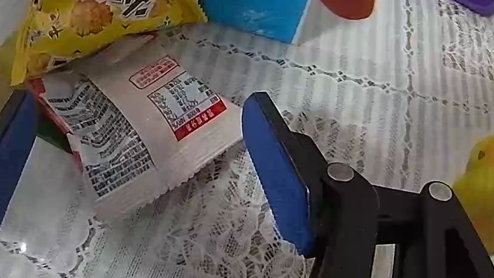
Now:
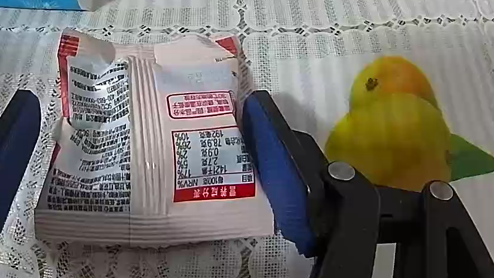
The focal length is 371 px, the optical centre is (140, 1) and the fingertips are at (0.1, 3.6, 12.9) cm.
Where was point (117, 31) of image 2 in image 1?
[320, 72]
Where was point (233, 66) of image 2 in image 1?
[403, 122]
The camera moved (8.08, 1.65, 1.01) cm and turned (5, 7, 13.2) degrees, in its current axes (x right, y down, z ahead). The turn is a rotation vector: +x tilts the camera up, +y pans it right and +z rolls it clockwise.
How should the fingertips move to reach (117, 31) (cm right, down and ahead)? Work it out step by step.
Match in image 1: (320, 72)
Lens distortion: too large to triangulate
Estimated depth ≈ 15.2 cm
Right of the camera = (x - centre x) * depth / focal length = (117 - 140) * 15.2 / 371 = -0.9 cm
Down from the camera = (y - centre y) * depth / focal length = (31 - 1) * 15.2 / 371 = 1.2 cm
Offset = (right, down, depth) - fingertips = (-0.9, 1.2, 15.2) - (0.1, 3.6, 12.9) = (-1.0, -2.4, 2.3) cm
Between the fingers? no
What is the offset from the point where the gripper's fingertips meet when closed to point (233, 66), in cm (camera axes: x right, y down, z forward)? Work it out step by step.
Match in image 1: (403, 122)
Lens distortion: too large to triangulate
Estimated depth ≈ 12.5 cm
Right of the camera = (x - centre x) * depth / focal length = (233 - 140) * 12.5 / 371 = 3.1 cm
Down from the camera = (y - centre y) * depth / focal length = (66 - 1) * 12.5 / 371 = 2.2 cm
Offset = (right, down, depth) - fingertips = (3.1, 2.2, 12.5) - (0.1, 3.6, 12.9) = (3.0, -1.4, -0.4) cm
Between the fingers? maybe
